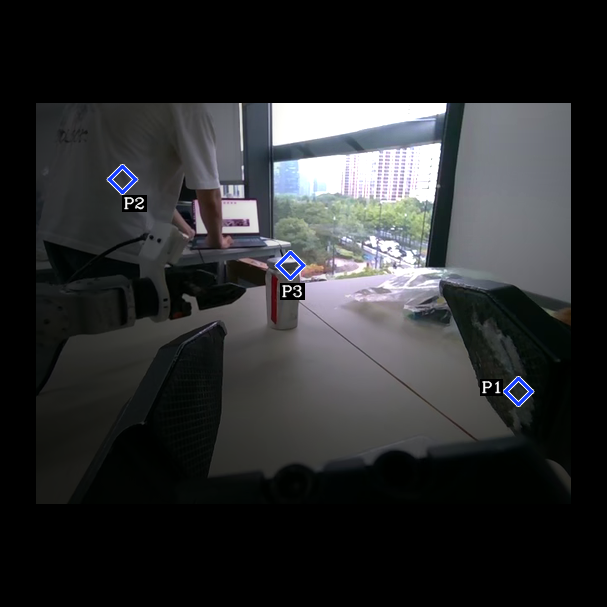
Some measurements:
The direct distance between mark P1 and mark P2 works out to 1.057 m.
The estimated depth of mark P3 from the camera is 0.501 m.
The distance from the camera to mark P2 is 0.905 m.
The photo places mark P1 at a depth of 0.067 m.
